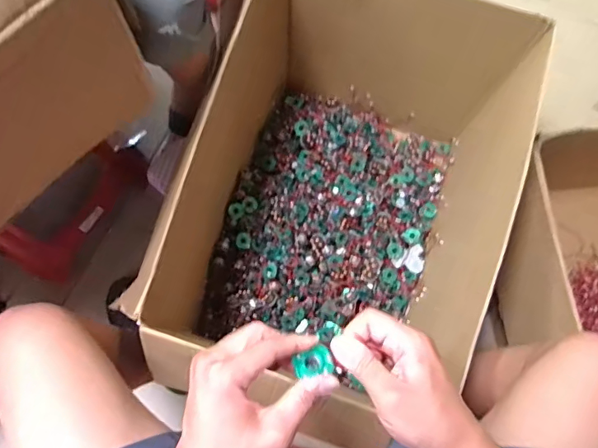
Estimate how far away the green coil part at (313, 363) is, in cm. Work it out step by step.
Opposite edges: (291, 364), (332, 358)
Real size ~ 3.3 cm
Size in the image = sqrt((332 - 291)**2 + (364 - 358)**2) = 41 px
Focal length ~ 480 px
Depth = focal length * real size / size in the image = 480 * 3.3 / 41 = 38.6 cm
